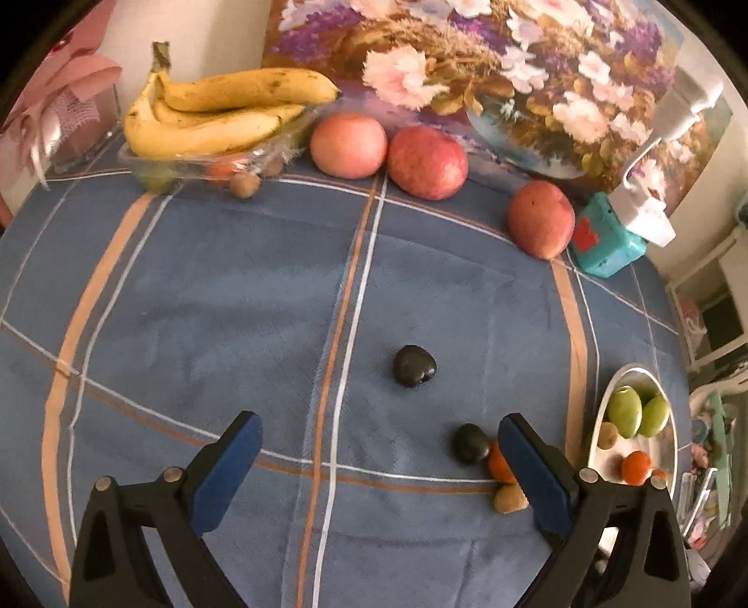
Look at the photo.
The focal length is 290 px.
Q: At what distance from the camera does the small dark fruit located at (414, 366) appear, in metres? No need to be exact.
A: 0.17 m.
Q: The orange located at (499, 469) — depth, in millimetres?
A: 153 mm.
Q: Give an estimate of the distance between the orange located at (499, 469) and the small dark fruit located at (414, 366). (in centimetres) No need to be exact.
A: 9 cm.
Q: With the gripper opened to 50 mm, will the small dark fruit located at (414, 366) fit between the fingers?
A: Yes.
